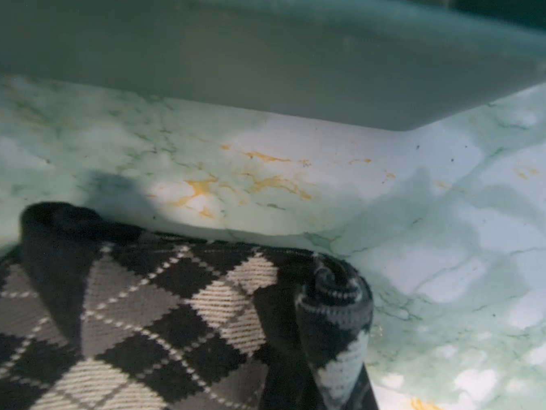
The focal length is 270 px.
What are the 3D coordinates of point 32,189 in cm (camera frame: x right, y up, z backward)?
(-9.1, 0.5, -12.8)

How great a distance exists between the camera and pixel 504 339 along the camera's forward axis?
0.111 m

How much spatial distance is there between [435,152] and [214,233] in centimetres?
10.3

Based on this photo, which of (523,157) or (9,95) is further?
(9,95)

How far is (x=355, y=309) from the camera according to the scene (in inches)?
2.74

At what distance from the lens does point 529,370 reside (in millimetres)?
110

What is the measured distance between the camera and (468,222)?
11.1 centimetres

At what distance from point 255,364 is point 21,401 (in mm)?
84

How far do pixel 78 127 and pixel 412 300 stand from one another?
0.155 meters

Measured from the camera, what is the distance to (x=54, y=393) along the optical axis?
0.391 feet

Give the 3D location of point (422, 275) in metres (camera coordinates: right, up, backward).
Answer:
(0.069, -0.031, -0.114)

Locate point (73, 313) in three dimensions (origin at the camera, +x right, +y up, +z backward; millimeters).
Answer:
(-69, -36, -113)

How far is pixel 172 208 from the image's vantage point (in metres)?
0.123

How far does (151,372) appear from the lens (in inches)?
4.53

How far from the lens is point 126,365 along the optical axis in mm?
116

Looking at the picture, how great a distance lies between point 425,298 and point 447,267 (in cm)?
1.7

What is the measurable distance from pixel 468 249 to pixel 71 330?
163mm

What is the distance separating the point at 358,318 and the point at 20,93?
147 mm

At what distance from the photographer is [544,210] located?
10.7 centimetres
